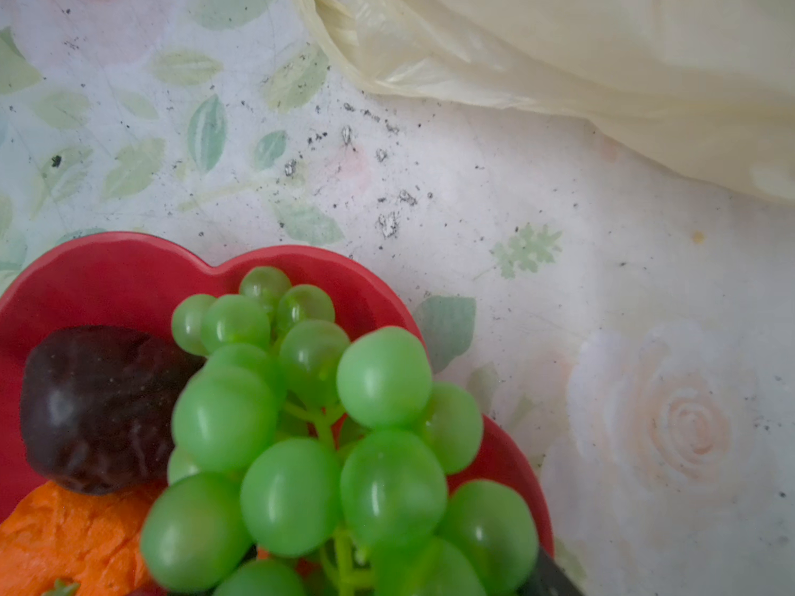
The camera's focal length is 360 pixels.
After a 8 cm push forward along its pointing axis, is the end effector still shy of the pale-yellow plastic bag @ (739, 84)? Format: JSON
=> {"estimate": false}
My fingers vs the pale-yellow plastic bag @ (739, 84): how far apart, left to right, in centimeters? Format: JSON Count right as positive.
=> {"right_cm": 10.2}
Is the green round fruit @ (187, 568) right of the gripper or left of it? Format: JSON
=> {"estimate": "left"}
